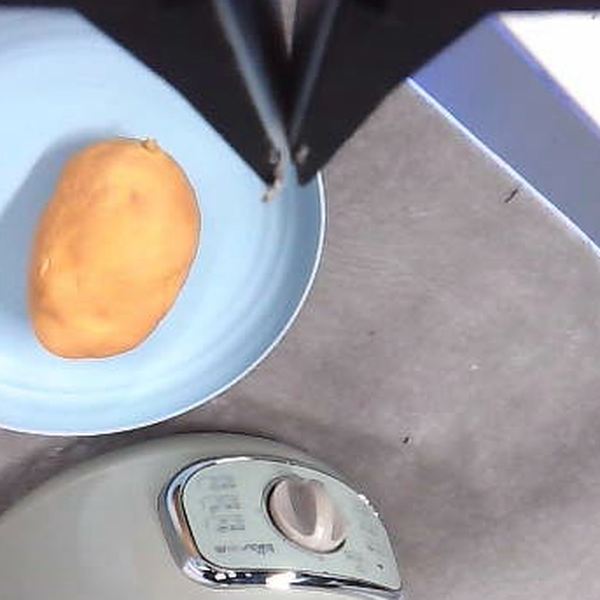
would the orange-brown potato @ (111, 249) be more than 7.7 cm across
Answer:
No
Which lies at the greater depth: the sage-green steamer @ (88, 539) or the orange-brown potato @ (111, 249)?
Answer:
The sage-green steamer
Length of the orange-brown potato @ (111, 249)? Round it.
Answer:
9 cm
